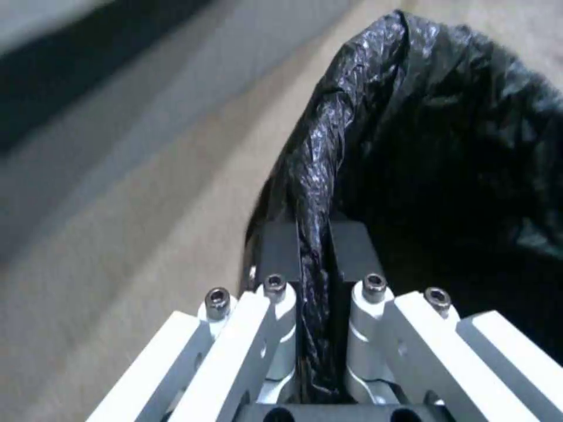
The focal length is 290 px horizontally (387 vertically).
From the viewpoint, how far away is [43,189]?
371 millimetres

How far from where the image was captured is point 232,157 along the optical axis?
522 mm

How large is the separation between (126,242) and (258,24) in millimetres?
375

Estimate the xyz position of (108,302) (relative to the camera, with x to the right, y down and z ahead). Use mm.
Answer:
(-229, 88, 377)

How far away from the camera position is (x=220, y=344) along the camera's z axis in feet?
0.235

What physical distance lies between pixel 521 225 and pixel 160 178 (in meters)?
0.463

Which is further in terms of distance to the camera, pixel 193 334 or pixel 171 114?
pixel 171 114

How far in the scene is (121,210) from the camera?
1.440ft

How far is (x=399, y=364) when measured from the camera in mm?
81

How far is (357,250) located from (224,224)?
36.9cm

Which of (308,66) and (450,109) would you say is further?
(308,66)

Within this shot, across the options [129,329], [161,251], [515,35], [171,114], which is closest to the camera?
[129,329]

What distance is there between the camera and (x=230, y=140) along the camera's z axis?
21.28 inches

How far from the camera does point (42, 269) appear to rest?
1.253 feet

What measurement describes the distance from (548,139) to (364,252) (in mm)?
154

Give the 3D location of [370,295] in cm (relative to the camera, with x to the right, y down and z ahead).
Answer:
(2.7, 1.9, 9.0)

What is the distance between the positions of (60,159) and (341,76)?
388mm

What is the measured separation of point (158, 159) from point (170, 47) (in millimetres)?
143

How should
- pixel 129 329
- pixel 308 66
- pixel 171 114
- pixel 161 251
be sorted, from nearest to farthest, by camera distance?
1. pixel 129 329
2. pixel 161 251
3. pixel 171 114
4. pixel 308 66

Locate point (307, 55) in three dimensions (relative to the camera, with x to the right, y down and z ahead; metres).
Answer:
(0.057, -0.288, 0.699)

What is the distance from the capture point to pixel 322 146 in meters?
0.130

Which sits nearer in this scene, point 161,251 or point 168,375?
point 168,375

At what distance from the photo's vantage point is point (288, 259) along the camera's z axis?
0.102 meters
